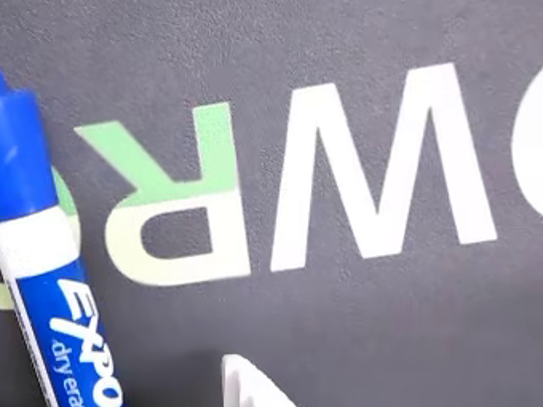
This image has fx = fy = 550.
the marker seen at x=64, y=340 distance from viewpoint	0.110 m
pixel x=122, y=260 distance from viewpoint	0.126 m
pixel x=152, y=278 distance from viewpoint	0.128 m
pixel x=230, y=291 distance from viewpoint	0.130 m
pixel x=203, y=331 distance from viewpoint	0.131 m
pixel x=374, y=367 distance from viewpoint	0.138 m
